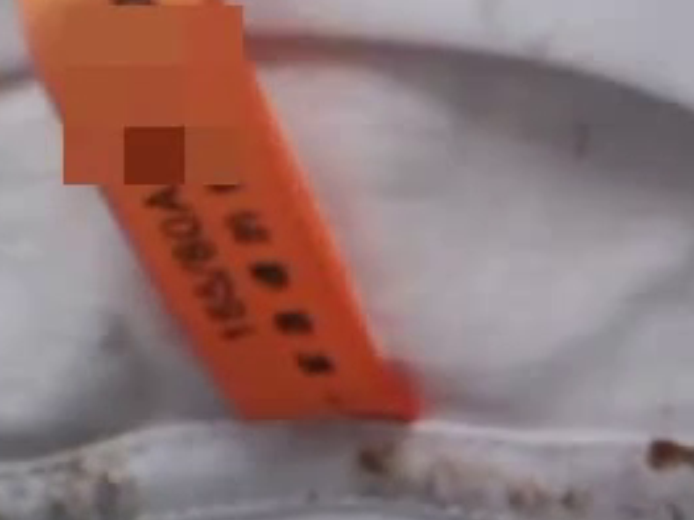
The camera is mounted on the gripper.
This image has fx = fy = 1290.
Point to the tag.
(x=201, y=191)
